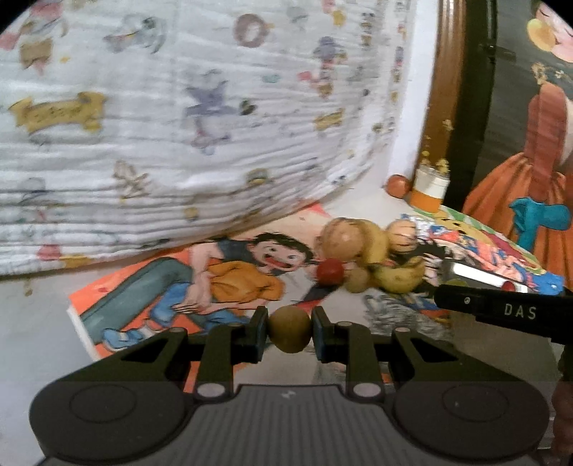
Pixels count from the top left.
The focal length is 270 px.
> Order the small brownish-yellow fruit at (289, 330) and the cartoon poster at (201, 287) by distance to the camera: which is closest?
The small brownish-yellow fruit
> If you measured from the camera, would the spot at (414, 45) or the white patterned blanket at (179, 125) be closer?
The white patterned blanket at (179, 125)
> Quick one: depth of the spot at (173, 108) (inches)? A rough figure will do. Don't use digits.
Seven inches
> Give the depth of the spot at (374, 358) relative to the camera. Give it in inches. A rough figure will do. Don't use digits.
Three inches
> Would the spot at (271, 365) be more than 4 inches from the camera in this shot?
Yes
